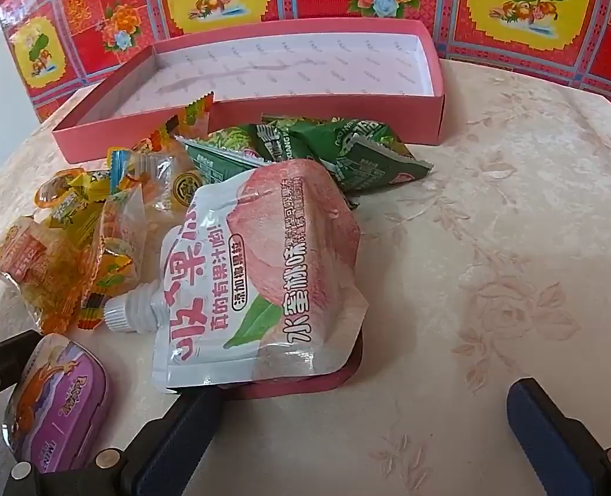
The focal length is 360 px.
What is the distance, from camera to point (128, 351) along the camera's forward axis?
129 mm

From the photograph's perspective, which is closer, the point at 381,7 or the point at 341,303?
the point at 341,303

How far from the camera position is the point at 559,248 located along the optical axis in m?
0.132

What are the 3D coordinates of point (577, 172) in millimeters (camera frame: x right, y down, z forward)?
(157, -49, 164)

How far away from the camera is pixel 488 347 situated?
11.1 cm

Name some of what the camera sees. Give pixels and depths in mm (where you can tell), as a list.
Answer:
- empty pink box (289, 70): 276 mm
- white-and-pink peach jelly pouch (262, 275): 98 mm
- purple tin (63, 409)
- table (571, 269): 124 mm

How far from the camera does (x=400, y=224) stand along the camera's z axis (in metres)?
0.153

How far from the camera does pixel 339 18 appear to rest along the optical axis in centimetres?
28.4

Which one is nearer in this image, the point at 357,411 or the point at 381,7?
the point at 357,411

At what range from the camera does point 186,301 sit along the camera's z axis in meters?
0.106

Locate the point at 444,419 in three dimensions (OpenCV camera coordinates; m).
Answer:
(0.043, 0.054, 0.097)

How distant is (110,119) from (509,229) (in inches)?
9.69

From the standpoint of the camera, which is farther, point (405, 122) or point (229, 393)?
point (405, 122)

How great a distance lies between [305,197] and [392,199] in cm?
7.0

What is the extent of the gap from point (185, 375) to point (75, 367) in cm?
5.6

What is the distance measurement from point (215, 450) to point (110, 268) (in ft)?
0.248

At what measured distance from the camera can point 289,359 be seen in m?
0.085

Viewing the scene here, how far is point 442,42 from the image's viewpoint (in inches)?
11.11
